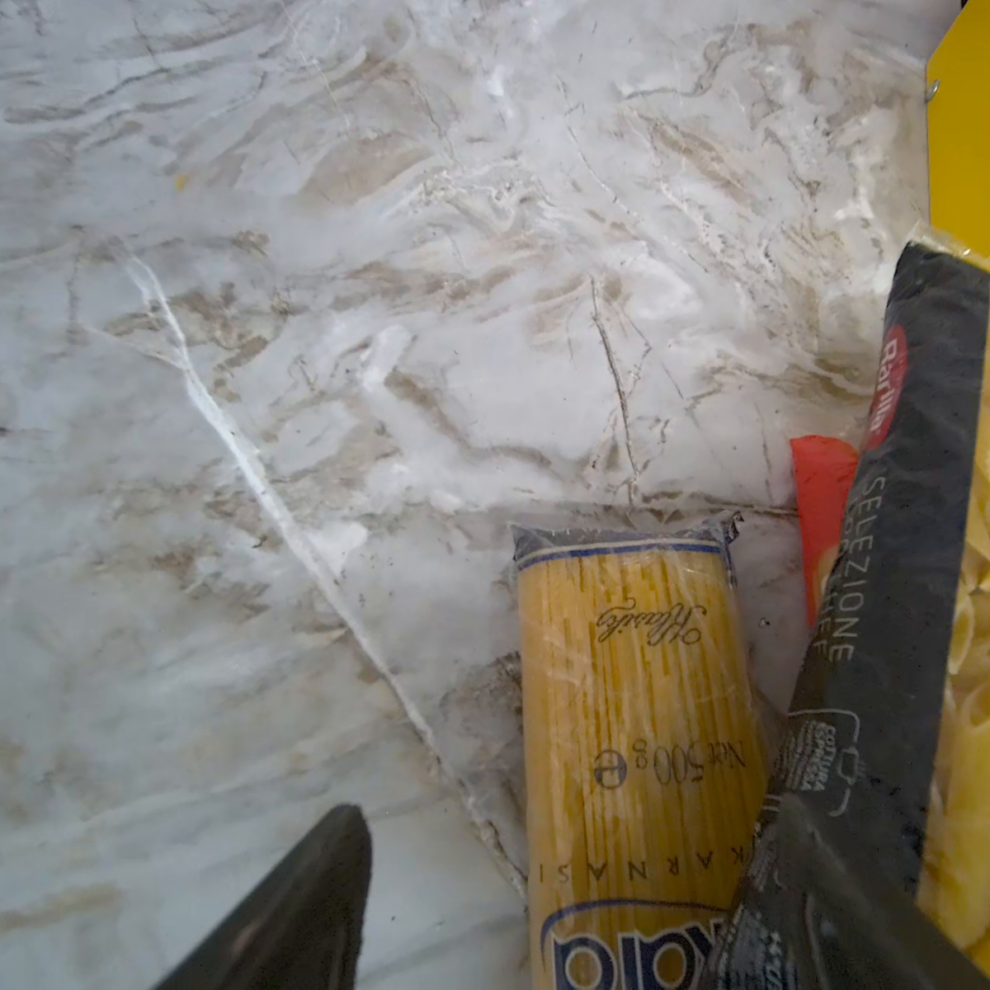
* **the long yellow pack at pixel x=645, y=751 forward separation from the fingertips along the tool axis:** 50 mm
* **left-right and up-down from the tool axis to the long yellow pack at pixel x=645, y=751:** 20 mm right / 34 mm down
